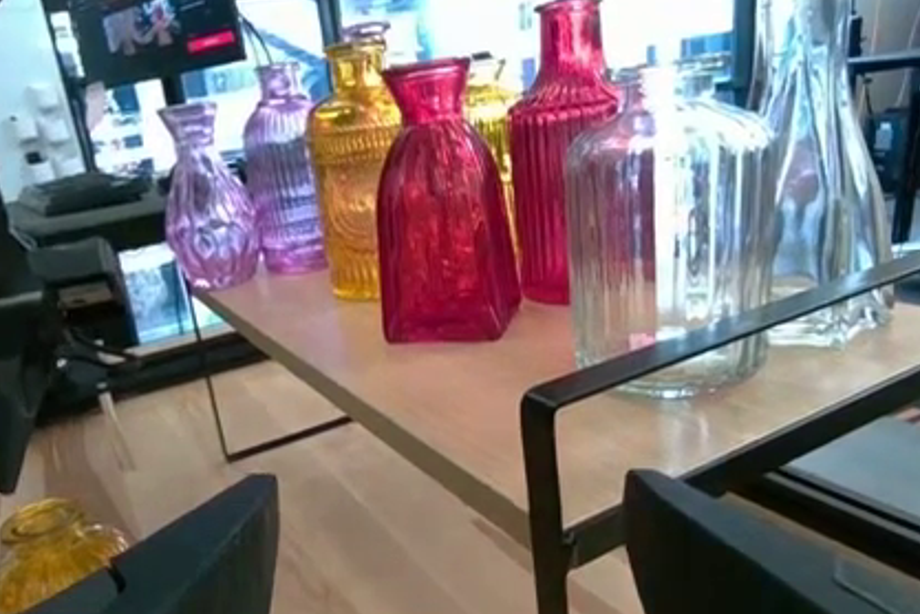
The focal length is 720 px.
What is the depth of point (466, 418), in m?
0.232
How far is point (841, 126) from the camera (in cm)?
22.8
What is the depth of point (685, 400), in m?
0.216
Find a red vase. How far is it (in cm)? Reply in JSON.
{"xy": [448, 281], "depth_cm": 29.5}
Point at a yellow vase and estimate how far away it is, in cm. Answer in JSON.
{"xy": [356, 120], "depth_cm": 35.8}
